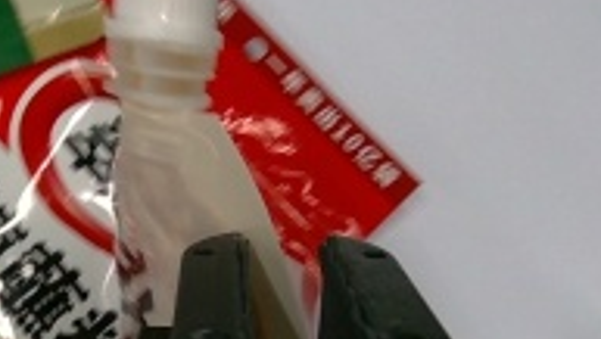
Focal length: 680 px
viewer distance to the spot at pixel (70, 144) ... 9 in
viewer distance to the spot at pixel (431, 138) ... 11 in
viewer distance to the spot at pixel (82, 129) ... 9 in
viewer distance to the spot at pixel (337, 157) ... 10 in
viewer distance to the spot at pixel (393, 23) ... 12 in
viewer distance to the spot at pixel (309, 172) ... 10 in
distance between the spot at pixel (431, 138) and the spot at pixel (82, 129) ... 5 in
